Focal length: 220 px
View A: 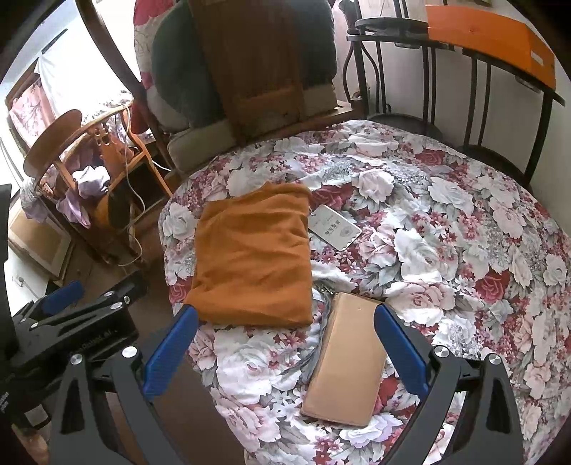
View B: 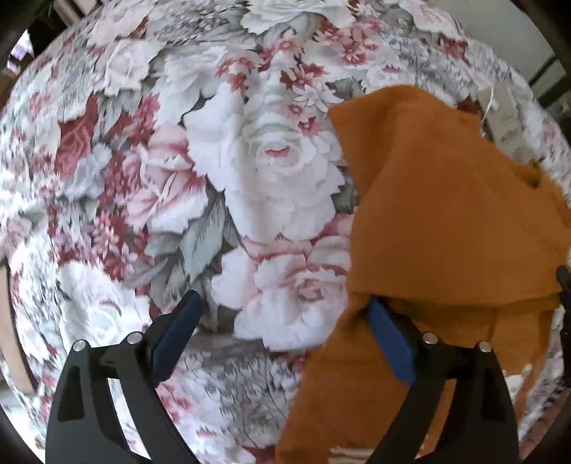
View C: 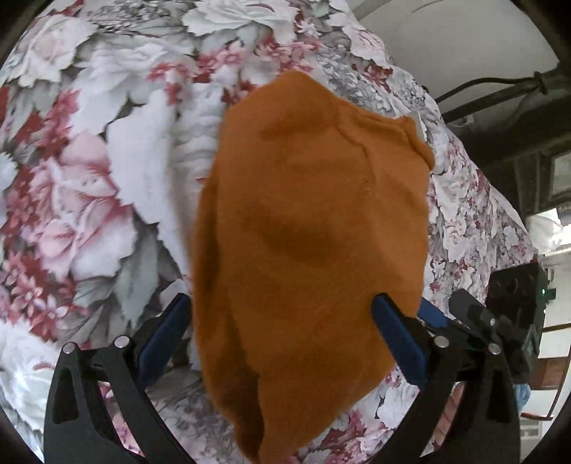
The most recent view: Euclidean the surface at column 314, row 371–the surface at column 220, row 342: 0.050 m
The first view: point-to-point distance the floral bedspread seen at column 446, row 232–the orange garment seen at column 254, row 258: 0.285 m
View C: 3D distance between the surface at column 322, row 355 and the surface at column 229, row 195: 0.089 m
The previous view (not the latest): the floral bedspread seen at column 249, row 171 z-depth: 0.125 m
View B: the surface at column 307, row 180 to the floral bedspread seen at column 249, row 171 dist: 0.035 m
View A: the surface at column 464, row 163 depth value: 0.354 m
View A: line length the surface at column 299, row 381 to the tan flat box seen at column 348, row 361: 0.057 m
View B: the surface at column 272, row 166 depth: 0.126 m
